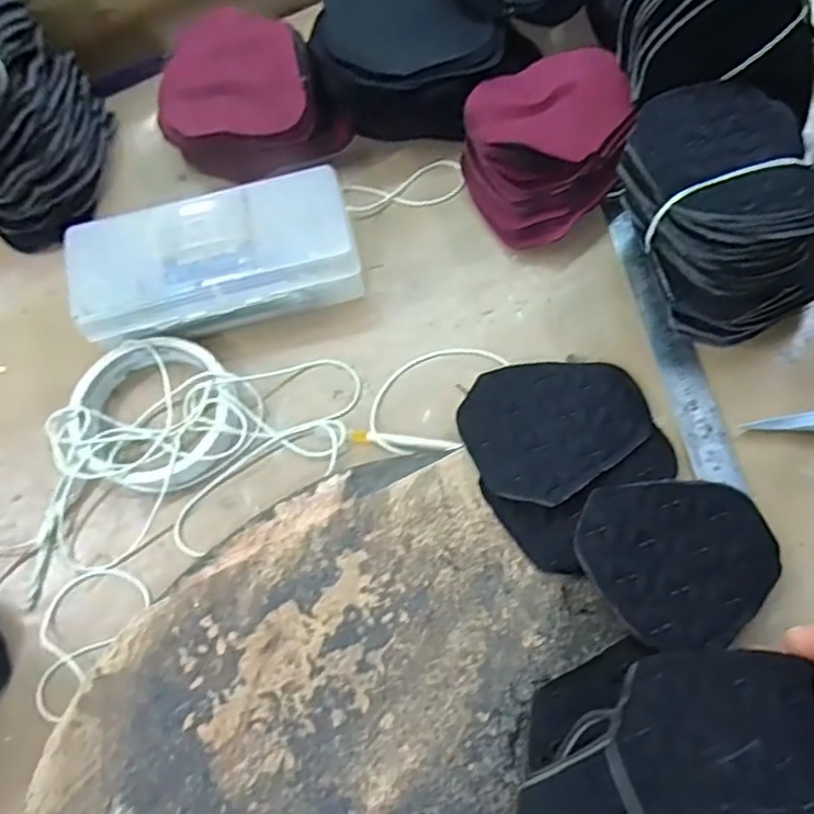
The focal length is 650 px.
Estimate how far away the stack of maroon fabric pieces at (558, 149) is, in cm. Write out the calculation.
Edges: (547, 56), (547, 244)
Physical span: about 12.2 cm
Span in pixels = 244 - 56 = 188 px
Depth = focal length * physical span / span in pixels = 650 * 12.2 / 188 = 42.2 cm
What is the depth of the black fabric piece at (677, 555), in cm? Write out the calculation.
Edges: (578, 560), (780, 560)
Physical span: about 10.3 cm
Span in pixels = 780 - 578 = 202 px
Depth = focal length * physical span / span in pixels = 650 * 10.3 / 202 = 33.1 cm
